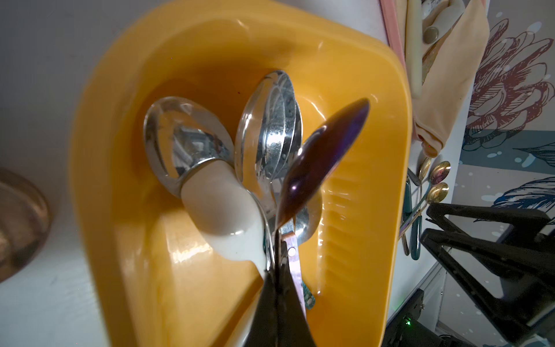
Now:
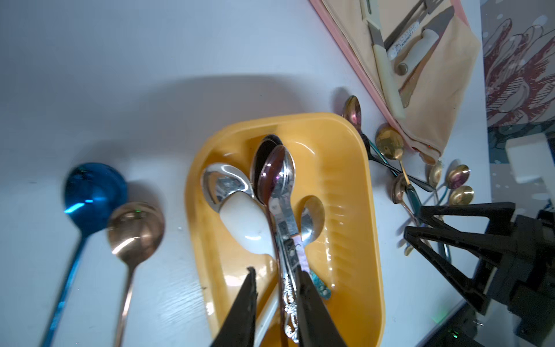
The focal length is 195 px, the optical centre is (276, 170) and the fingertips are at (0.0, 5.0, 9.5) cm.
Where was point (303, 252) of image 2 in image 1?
[296, 256]
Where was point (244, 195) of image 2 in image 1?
[227, 167]
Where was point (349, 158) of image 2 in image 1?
[384, 134]
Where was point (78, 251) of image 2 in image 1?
out of view
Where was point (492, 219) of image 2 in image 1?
[518, 227]
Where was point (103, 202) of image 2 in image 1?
out of view
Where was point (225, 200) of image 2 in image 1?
[190, 173]
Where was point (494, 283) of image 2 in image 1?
[550, 317]
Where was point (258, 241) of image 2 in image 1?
[240, 243]
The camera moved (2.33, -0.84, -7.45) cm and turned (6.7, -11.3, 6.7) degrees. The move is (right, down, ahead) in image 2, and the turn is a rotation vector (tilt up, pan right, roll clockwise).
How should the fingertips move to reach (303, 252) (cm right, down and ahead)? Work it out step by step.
Same point in image 1: (296, 256)
Lens distortion: small
With the camera's turn undone = (296, 256) rotated by (-6.7, 11.3, -6.7) degrees = (351, 284)
Disparity in x = 351 - 303 = 48 px
Pixels from centre = 351 - 276 = 75 px
Depth = (focal length · move right - pixels from centre · move ahead) / disparity = (195 · 2.33 - 75 · (-7.45)) / 48 = (454.35 - (-558.75)) / 48 = 1013.1 / 48 = 21.1 cm
Right of the camera ≈ 2.9 cm
Down from the camera ≈ 8.3 cm
Offset = (right, down, depth) - fingertips = (2.9, 8.3, 21.1) - (0.0, 5.0, 9.5) = (2.9, 3.3, 11.6) cm
Between the fingers? no
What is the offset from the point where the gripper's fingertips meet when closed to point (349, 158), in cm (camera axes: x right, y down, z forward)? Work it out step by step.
Same point in image 1: (384, 134)
Lens distortion: small
With the camera's turn undone = (384, 134) rotated by (-6.7, 11.3, -6.7) degrees = (434, 138)
Disparity in x = 434 - 349 = 85 px
Pixels from centre = 434 - 276 = 158 px
Depth = (focal length · move right - pixels from centre · move ahead) / disparity = (195 · 2.33 - 158 · (-7.45)) / 85 = (454.35 - (-1177.1)) / 85 = 1631.45 / 85 = 19.2 cm
Right of the camera = (x - centre x) · depth / focal length = (349 - 276) · 19.2 / 195 = 7.2 cm
Down from the camera = (y - centre y) · depth / focal length = (158 - 170) · 19.2 / 195 = -1.2 cm
Offset = (right, down, depth) - fingertips = (7.2, -1.2, 19.2) - (0.0, 5.0, 9.5) = (7.2, -6.2, 9.7) cm
Between the fingers? no
